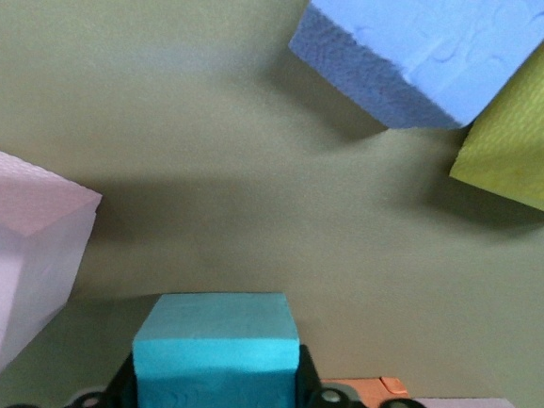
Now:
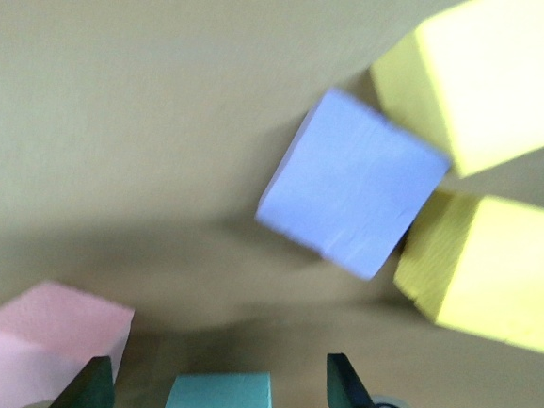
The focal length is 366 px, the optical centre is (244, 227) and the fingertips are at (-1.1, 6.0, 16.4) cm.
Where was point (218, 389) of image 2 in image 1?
[221, 301]
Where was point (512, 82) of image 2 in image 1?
out of view
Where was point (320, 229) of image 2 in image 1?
[405, 36]
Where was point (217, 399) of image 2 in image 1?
[221, 308]
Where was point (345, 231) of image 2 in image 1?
[444, 41]
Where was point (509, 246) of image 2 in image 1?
out of view
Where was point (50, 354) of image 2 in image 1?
out of view
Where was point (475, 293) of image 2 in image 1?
out of view
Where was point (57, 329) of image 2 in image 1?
out of view
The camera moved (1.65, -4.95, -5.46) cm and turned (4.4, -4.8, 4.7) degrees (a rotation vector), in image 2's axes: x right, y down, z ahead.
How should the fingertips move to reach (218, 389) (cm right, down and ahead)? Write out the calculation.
In image 1: (221, 301)
Lens distortion: small
Corrected for the turn = (221, 301) rotated by (-4.4, 4.8, -4.7) degrees = (259, 331)
Disparity in y = 331 - 389 = -58 px
Pixels from centre = 331 - 227 = 104 px
Depth = (focal length * move down - pixels from centre * move ahead) / disparity = (366 * (-4.95) - 104 * (-5.46)) / (-58) = (-1811.7 - (-567.84)) / (-58) = -1243.86 / (-58) = 21.4 cm
Right of the camera = (x - centre x) * depth / focal length = (218 - 244) * 21.4 / 366 = -1.5 cm
Down from the camera = (y - centre y) * depth / focal length = (389 - 227) * 21.4 / 366 = 9.5 cm
From the fingertips = (right, down, depth) - fingertips = (-1.5, 9.5, 21.4) - (-1.1, 6.0, 16.4) = (-0.4, 3.5, 5.0) cm
Between the fingers? no
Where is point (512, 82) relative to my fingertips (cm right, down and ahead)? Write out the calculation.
In image 1: out of view, so can't triangulate
Estimated depth: about 13.5 cm
Right of the camera = (x - centre x) * depth / focal length = (512 - 244) * 13.5 / 366 = 9.9 cm
Down from the camera = (y - centre y) * depth / focal length = (82 - 227) * 13.5 / 366 = -5.3 cm
From the fingertips = (right, down, depth) - fingertips = (9.9, -5.3, 13.5) - (-1.1, 6.0, 16.4) = (11.0, -11.3, -2.9) cm
Between the fingers? no
